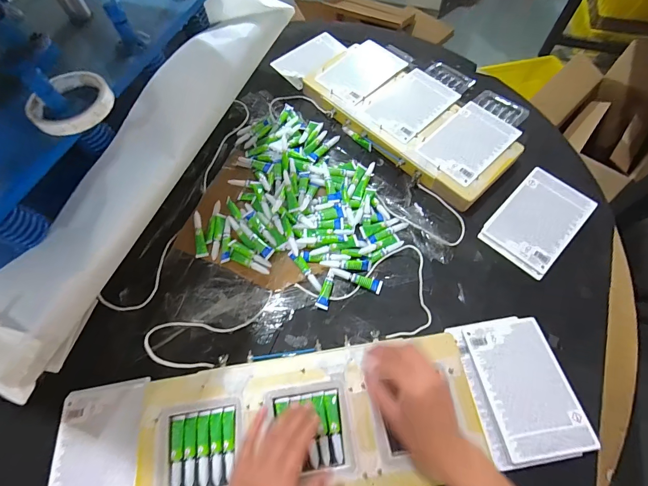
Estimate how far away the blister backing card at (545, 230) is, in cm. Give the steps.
Edge pixels: (566, 183), (507, 259)
Actual size: about 16.4 cm
Size in the image = sqrt((566 - 507)^2 + (259 - 183)^2) = 96 px
Focal length: about 330 px
Distance = focal length * actual size / size in the image = 330 * 16.4 / 96 = 56.4 cm
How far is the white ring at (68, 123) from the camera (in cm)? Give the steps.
Edge pixels: (25, 105), (114, 105)
Actual size: about 10.6 cm
Size in the image = 114 - 25 = 89 px
Distance = focal length * actual size / size in the image = 330 * 10.6 / 89 = 39.3 cm
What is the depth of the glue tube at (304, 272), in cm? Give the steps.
Edge pixels: (291, 251), (320, 290)
Actual size: about 7.9 cm
Size in the image = sqrt((320 - 291)^2 + (290 - 251)^2) = 49 px
Distance = focal length * actual size / size in the image = 330 * 7.9 / 49 = 53.2 cm
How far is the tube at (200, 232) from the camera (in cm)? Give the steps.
Edge pixels: (197, 211), (200, 258)
Actual size: about 8.2 cm
Size in the image = sqrt((200 - 197)^2 + (258 - 211)^2) = 47 px
Distance = focal length * actual size / size in the image = 330 * 8.2 / 47 = 57.6 cm
